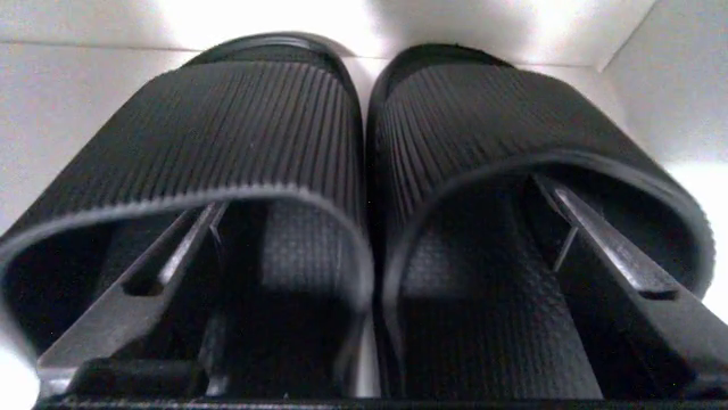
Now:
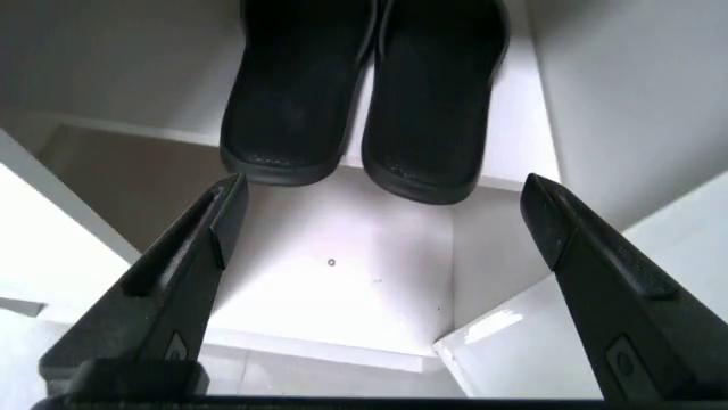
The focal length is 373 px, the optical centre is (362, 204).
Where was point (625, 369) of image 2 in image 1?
on the gripper
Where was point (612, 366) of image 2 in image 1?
on the gripper
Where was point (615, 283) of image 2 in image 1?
on the gripper
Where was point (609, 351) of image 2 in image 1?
on the gripper
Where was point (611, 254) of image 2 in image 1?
on the gripper
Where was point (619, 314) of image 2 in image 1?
on the gripper
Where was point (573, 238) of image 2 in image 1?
on the gripper
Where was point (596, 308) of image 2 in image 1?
on the gripper
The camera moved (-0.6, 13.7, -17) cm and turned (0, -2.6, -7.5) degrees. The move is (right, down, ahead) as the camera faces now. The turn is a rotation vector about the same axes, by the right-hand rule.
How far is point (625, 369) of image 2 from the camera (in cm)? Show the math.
In image 1: it moves with the camera, so can't triangulate
Depth ≈ 8.5 cm
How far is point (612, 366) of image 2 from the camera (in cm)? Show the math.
In image 1: it moves with the camera, so can't triangulate
Depth ≈ 8.9 cm
